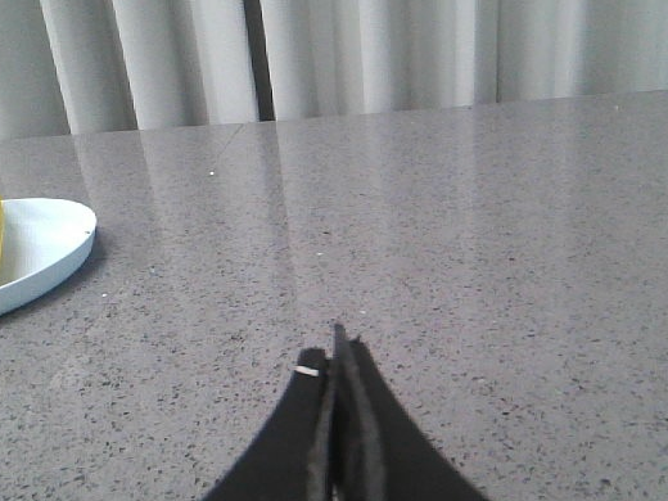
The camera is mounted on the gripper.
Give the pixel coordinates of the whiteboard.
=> No whiteboard visible
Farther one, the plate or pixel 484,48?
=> pixel 484,48
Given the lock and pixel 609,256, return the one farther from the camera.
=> Lock not visible
